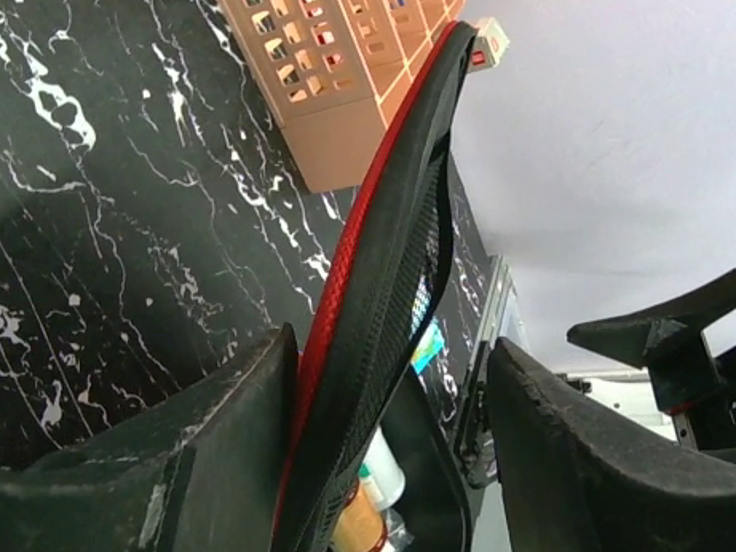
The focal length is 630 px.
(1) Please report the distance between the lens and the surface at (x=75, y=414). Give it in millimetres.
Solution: ~316 mm
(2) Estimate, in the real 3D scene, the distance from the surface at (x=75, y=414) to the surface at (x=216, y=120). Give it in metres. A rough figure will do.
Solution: ~0.22 m
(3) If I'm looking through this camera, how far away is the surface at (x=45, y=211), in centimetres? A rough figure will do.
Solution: ~31 cm
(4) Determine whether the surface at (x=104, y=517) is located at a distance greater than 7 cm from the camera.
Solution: nope
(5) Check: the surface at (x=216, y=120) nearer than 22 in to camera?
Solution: yep
